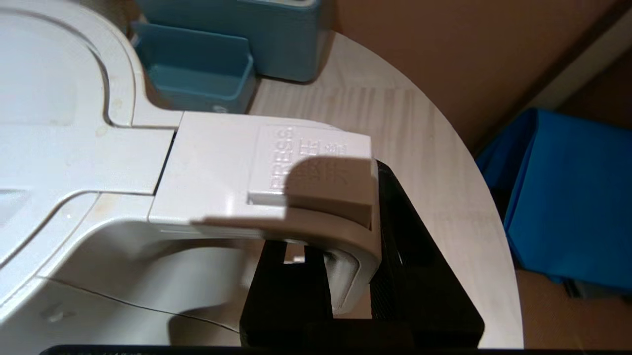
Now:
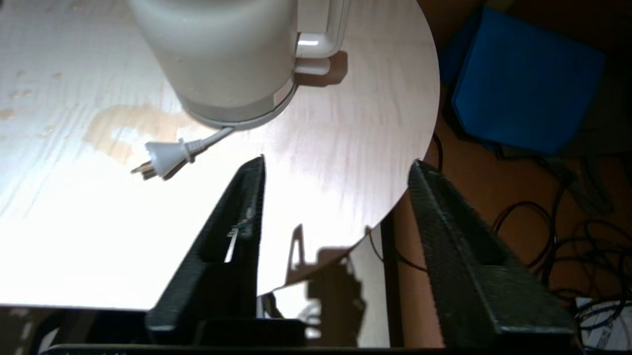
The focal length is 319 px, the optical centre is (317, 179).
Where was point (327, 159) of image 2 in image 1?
out of view
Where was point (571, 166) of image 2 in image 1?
out of view
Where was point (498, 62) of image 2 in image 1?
[562, 178]
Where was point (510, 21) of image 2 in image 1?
[573, 125]
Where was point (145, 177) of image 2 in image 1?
out of view
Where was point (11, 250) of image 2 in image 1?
out of view
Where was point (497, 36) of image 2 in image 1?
[558, 145]
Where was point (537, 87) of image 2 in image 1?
[618, 206]
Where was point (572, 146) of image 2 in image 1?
out of view
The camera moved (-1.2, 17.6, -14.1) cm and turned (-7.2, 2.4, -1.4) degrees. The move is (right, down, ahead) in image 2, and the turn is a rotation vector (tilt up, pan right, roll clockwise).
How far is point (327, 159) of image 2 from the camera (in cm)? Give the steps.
Same point in image 1: out of view, so can't triangulate
Estimated depth ≈ 34.2 cm
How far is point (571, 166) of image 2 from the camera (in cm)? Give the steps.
Same point in image 1: out of view, so can't triangulate
Estimated depth ≈ 67.8 cm
